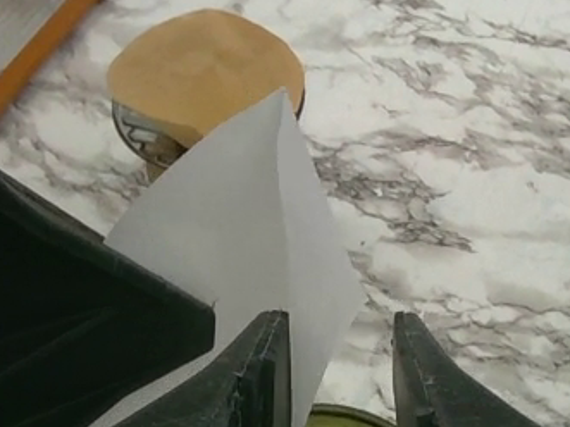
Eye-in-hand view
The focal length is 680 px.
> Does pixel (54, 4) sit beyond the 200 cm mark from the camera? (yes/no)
No.
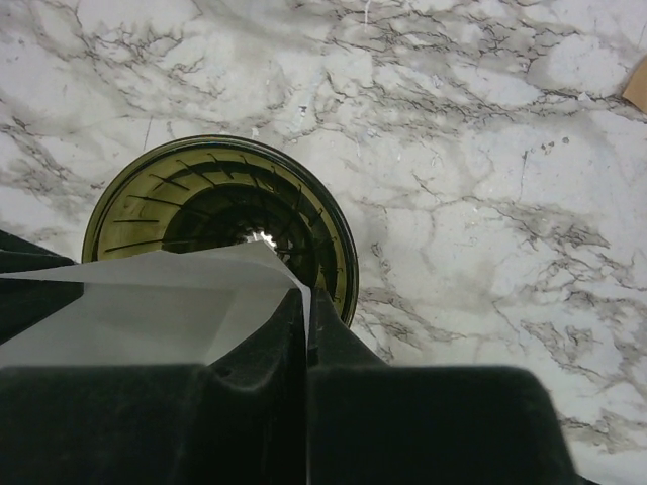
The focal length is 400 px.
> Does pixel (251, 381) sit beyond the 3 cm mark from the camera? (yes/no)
Yes.
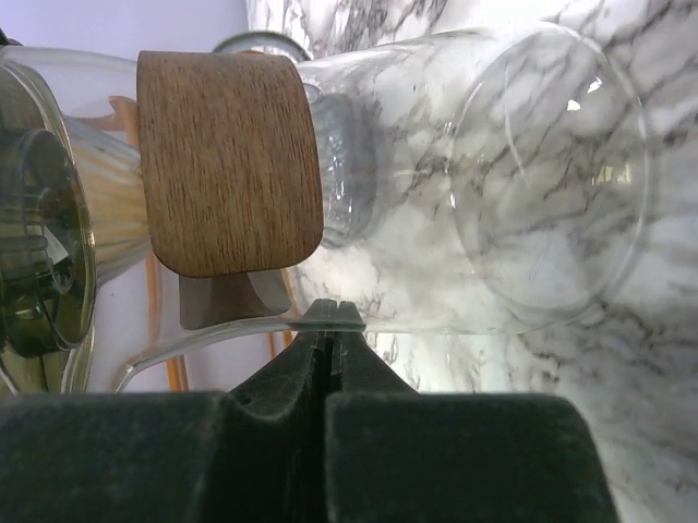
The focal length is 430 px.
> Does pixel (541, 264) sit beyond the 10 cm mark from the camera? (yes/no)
Yes.
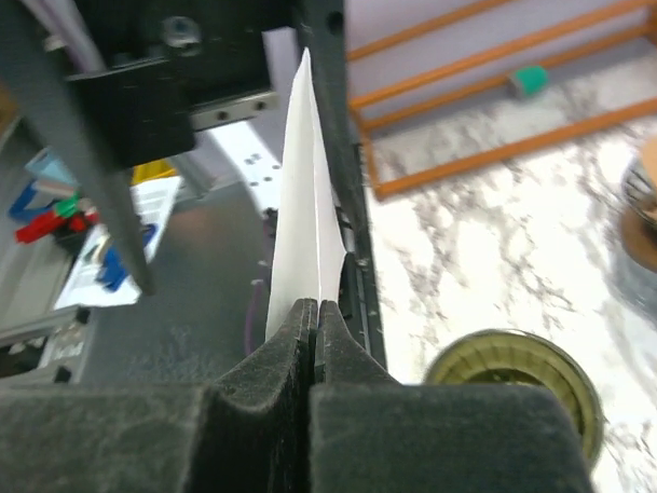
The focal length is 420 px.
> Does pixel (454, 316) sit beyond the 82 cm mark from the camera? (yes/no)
No.
